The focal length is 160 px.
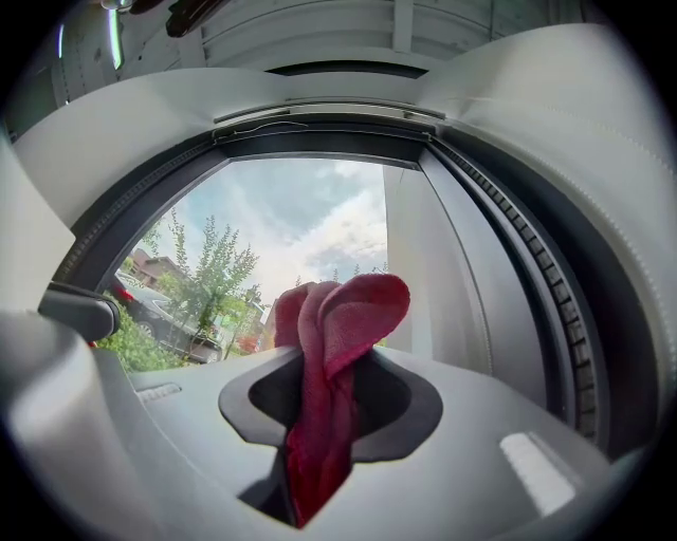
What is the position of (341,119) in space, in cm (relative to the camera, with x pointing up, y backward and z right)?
(37.0, -31.6, 0.8)

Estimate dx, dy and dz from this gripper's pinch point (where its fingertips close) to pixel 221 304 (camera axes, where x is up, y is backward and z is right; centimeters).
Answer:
(-66.4, -251.2, -221.4)

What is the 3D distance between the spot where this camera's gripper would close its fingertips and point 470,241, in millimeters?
202

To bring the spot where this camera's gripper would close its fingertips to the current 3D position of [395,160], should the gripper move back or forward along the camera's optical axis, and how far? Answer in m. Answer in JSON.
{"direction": "forward", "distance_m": 0.291}

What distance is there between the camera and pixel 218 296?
8.433 feet

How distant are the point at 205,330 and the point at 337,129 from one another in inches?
147.10

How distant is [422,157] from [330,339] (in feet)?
1.55

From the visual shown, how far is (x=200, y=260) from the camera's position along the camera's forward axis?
236.9 centimetres

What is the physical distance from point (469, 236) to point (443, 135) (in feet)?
1.02

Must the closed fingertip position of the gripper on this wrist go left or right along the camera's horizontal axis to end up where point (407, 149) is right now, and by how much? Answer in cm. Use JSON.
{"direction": "right", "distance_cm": 19.2}

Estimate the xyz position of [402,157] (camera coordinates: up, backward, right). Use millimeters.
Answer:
(308, -381, 181)

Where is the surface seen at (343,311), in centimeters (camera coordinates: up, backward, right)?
(-2.5, -8.9, 0.3)

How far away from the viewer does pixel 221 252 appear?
2505mm

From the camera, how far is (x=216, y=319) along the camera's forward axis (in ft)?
8.51

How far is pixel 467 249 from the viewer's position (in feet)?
0.57

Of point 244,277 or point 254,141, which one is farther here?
point 244,277

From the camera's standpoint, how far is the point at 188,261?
2249 millimetres

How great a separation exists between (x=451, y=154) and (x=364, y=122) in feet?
0.76

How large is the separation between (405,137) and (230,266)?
3.16 meters

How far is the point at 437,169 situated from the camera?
0.26 m

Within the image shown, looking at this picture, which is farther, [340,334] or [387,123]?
[387,123]

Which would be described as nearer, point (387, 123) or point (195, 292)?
point (387, 123)

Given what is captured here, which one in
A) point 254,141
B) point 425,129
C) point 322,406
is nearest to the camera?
point 322,406

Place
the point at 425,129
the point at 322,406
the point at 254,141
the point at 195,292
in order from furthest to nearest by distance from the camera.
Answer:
the point at 195,292
the point at 254,141
the point at 425,129
the point at 322,406

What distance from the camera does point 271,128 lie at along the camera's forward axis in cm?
33.4

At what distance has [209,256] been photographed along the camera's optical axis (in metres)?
2.44

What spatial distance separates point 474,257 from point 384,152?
1.248 feet
